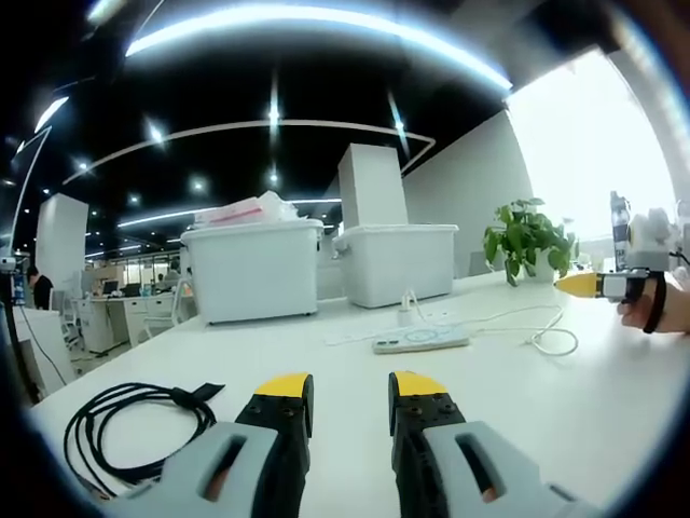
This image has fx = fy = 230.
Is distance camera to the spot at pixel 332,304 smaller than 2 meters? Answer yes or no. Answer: yes
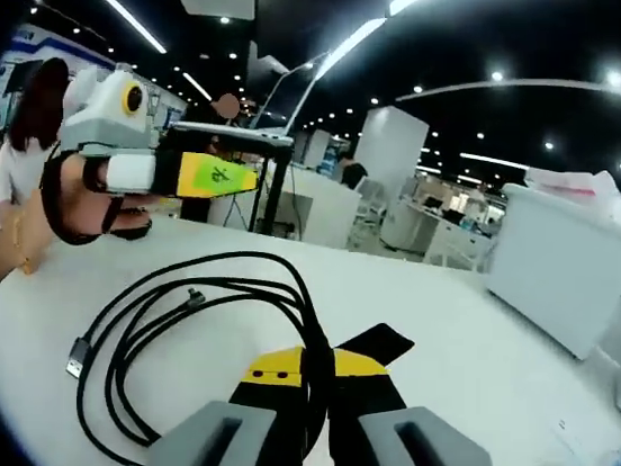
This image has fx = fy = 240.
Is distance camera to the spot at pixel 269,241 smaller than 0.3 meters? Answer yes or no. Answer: no
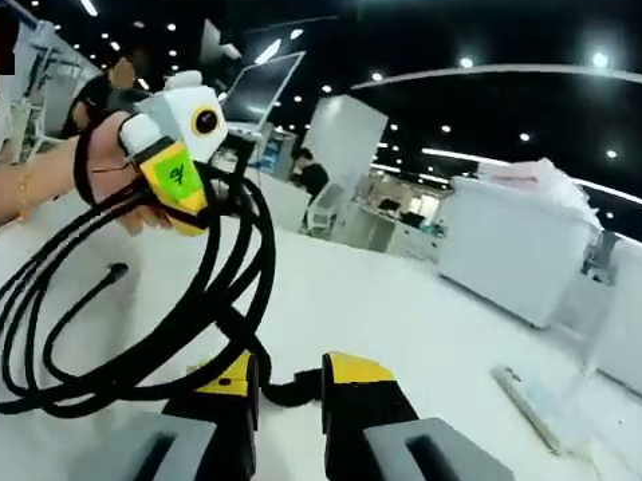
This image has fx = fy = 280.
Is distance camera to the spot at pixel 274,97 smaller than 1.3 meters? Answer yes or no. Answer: yes
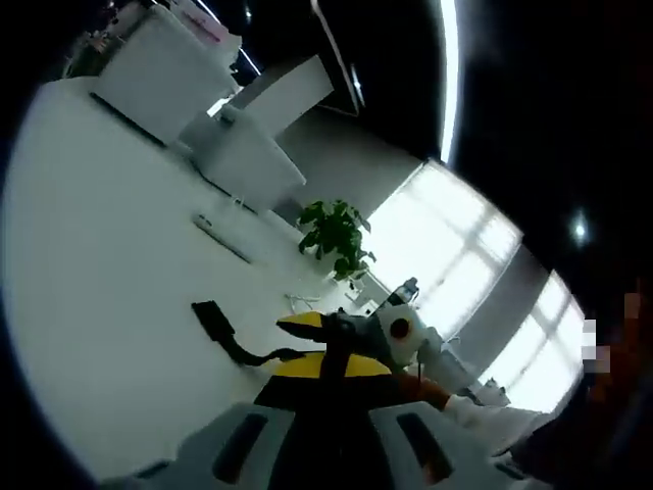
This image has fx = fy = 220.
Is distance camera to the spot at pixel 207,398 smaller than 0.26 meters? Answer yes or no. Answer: yes
